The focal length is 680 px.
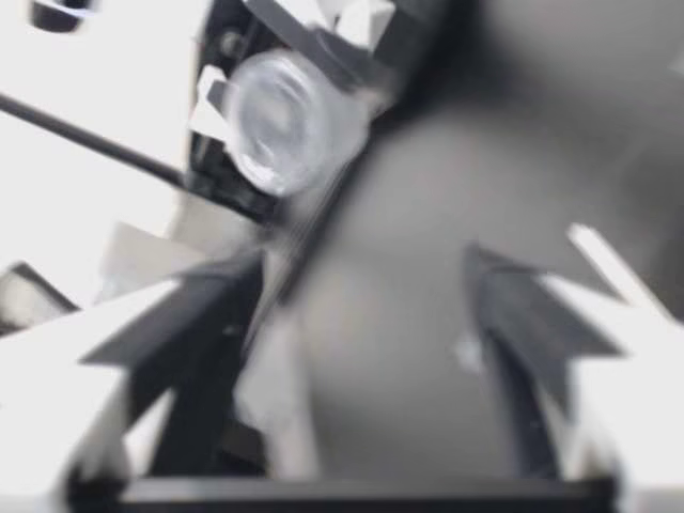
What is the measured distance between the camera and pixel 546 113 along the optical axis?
46.3cm

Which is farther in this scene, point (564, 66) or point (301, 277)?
point (301, 277)

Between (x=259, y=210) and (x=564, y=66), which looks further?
(x=259, y=210)

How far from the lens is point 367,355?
1.859 feet

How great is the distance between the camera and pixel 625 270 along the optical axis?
1.133ft

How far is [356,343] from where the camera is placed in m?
0.592

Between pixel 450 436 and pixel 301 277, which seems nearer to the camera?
pixel 450 436

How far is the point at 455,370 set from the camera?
445 millimetres

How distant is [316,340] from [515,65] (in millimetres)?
314

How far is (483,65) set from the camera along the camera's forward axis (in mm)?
574

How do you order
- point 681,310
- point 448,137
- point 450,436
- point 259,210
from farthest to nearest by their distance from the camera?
point 259,210 → point 448,137 → point 450,436 → point 681,310

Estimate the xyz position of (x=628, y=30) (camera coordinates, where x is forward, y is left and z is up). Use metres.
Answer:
(0.419, -0.179, 0.146)

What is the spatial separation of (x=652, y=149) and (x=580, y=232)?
0.058m

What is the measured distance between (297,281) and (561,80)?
40.5 centimetres

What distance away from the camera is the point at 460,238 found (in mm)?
502

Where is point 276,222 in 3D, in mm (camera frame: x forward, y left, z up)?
(950, 87, 61)

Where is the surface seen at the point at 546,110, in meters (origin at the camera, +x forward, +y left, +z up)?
(0.464, -0.142, 0.106)

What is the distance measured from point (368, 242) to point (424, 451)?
0.254m

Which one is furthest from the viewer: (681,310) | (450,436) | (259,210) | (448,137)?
(259,210)

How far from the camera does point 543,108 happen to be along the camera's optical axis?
1.536 ft

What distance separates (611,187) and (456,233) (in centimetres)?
14.6

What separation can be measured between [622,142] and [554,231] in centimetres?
6.3

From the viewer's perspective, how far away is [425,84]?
0.666 meters
